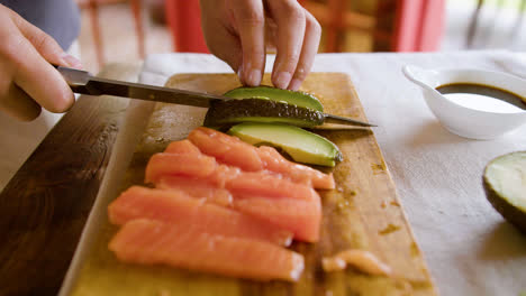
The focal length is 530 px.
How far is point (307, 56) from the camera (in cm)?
49.5
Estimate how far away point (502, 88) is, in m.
0.49
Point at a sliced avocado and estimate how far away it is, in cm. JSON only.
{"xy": [260, 113], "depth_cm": 43.7}
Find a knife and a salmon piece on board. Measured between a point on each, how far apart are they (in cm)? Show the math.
Knife: at (154, 93), depth ≈ 43.8 cm
Salmon piece on board: at (203, 251), depth ≈ 33.3 cm
Difference across the image ≈ 12.2 cm
Depth difference = 43.8 - 33.3 = 10.5 cm
Distance = sqrt(difference across the image^2 + depth difference^2) = sqrt(12.2^2 + 10.5^2) = 16.1 cm
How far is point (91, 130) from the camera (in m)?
0.52
